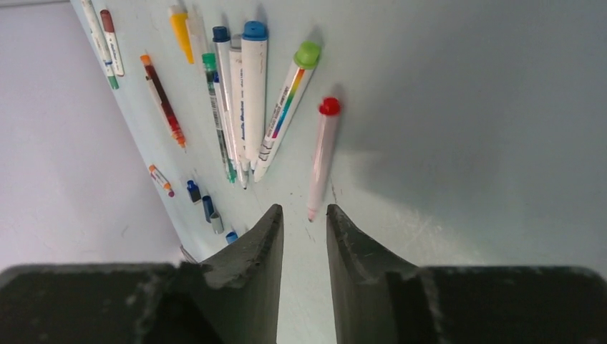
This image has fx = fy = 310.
camera depth of the green cap near column 308, row 53 ... 5 inches.
the white pen near column 329, row 109 distance from viewpoint ... 6 inches.
